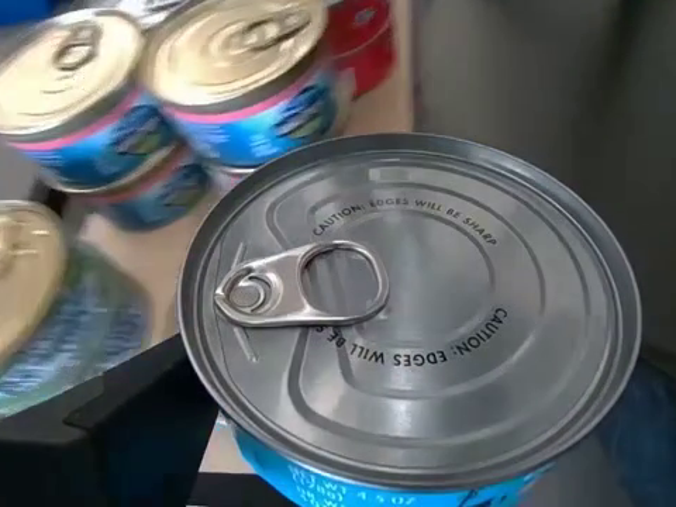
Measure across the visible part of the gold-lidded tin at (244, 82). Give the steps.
Physical size ≈ 7.9 cm
Opposite edges: (153, 94), (334, 71)
Size in pixels = √((334 − 153)² + (94 − 71)²) = 182 px
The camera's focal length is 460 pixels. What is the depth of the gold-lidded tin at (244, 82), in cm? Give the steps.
Distance = focal length × physical size ÷ size in pixels = 460 × 7.9 ÷ 182 = 20.0 cm
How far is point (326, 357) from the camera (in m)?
0.080
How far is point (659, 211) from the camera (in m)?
0.376
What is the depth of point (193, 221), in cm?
26.8
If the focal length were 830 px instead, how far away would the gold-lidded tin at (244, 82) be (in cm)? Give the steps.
Distance = focal length × physical size ÷ size in pixels = 830 × 7.9 ÷ 182 = 36.0 cm
